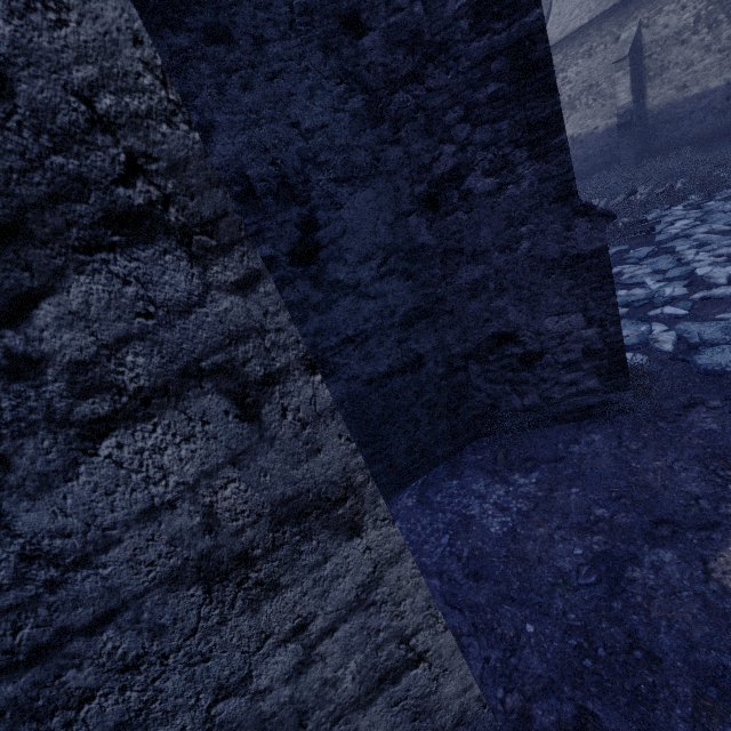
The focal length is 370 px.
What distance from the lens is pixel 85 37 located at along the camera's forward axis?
0.67 metres

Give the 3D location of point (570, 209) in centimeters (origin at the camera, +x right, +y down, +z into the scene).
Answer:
(187, -142, 334)

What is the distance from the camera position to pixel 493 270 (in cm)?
368

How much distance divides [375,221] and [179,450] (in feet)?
10.2

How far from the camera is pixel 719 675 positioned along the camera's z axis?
209 cm

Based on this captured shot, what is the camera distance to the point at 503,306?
3.82m

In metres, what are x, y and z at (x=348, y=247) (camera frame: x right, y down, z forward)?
(-0.16, -1.12, 3.46)

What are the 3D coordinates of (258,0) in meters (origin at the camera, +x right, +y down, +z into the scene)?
(-0.81, -2.77, 2.78)

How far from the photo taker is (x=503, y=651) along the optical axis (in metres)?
2.56

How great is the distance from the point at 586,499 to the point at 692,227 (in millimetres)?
8205

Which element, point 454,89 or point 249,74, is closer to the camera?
point 249,74

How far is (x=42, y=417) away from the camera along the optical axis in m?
0.75

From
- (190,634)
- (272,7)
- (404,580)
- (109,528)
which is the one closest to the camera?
(109,528)

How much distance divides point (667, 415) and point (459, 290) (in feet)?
8.00

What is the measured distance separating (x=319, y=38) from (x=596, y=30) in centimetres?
2253

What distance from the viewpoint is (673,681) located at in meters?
2.13

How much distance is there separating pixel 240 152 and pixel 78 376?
110 inches

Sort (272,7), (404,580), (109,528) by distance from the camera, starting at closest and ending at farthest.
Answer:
1. (109,528)
2. (404,580)
3. (272,7)

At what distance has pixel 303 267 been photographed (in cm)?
332

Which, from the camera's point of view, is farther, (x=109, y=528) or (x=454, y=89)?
(x=454, y=89)

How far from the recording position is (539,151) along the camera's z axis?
319 centimetres

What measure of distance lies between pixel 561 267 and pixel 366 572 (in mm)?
3445

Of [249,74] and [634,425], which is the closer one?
[249,74]
